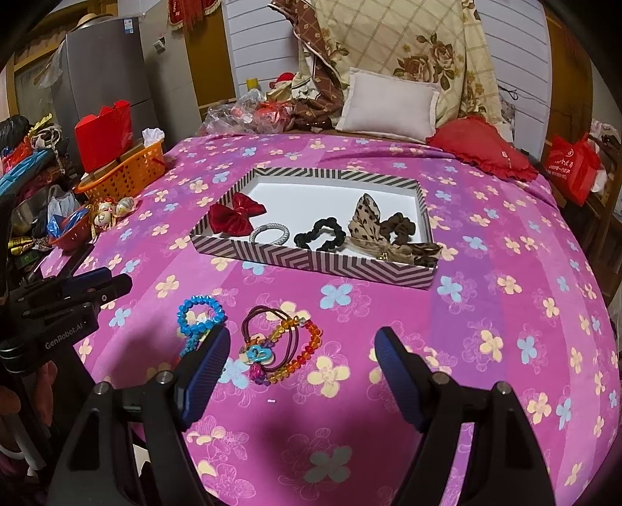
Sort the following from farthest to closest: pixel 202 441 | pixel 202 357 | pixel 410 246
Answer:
pixel 410 246 → pixel 202 441 → pixel 202 357

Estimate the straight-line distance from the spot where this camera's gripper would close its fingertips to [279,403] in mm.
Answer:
104

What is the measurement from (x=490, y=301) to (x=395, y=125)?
805 mm

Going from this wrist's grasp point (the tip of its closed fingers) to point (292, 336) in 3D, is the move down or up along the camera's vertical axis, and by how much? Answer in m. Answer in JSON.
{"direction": "down", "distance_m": 0.035}

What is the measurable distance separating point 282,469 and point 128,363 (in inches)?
8.36

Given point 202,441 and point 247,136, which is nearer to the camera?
point 202,441

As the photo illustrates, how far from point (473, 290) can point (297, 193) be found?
13.19 inches

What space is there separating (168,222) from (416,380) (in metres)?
0.487

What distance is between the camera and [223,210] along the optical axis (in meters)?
0.347

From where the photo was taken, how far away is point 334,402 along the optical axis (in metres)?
0.182

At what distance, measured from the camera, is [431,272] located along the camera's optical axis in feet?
0.759

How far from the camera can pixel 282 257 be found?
0.942ft

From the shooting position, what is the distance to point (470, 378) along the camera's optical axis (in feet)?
0.561

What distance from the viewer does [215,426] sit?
171 millimetres

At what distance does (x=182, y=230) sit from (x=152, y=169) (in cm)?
40.8

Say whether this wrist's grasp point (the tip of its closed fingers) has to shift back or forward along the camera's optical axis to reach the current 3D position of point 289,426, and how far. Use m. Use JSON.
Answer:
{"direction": "forward", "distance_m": 0.041}

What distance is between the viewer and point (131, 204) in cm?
48.6

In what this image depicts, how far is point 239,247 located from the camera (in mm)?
298

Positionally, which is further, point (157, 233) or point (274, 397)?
point (157, 233)

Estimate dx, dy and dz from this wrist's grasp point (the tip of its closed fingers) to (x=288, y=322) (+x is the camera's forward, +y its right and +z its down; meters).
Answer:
(0.111, -0.013, 0.022)

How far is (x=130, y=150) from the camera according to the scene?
0.518m

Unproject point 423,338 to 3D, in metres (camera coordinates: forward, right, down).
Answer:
(0.213, 0.127, 0.074)

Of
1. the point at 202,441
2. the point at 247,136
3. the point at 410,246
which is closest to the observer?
the point at 202,441

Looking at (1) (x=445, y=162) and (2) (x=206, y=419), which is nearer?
(2) (x=206, y=419)

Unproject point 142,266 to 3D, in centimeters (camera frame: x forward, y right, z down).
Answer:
(33.7, -26.7, 0.1)

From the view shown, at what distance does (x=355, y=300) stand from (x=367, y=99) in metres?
0.940

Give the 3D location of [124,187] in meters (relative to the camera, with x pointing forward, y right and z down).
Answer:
(0.527, -0.515, -0.228)
